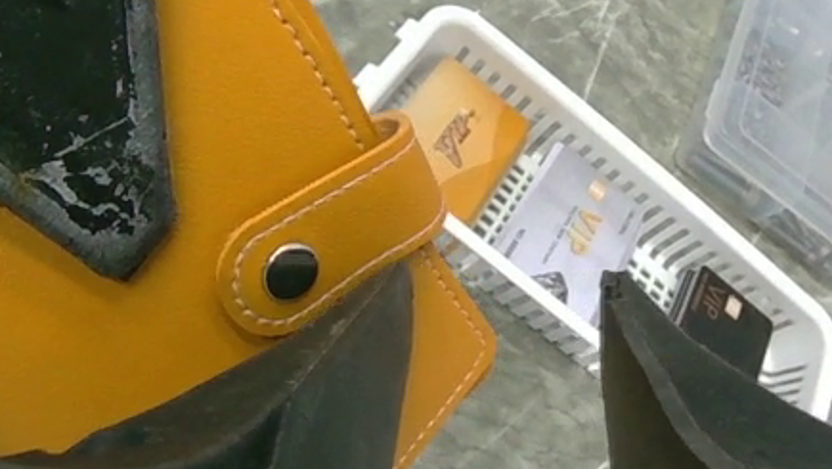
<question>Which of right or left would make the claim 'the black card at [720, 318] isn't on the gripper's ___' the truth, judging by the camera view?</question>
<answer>left</answer>
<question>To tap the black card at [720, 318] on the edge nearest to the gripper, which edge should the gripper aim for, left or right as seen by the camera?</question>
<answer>left</answer>
